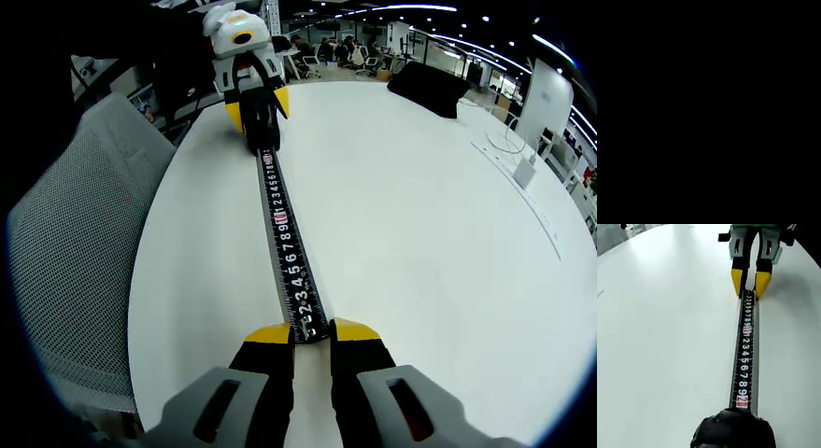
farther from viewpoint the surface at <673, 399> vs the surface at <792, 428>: surface at <673, 399>
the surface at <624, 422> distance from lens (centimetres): 17.1
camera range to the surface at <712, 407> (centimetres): 17.2
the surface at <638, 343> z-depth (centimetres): 26.2
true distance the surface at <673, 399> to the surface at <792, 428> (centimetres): 12.2
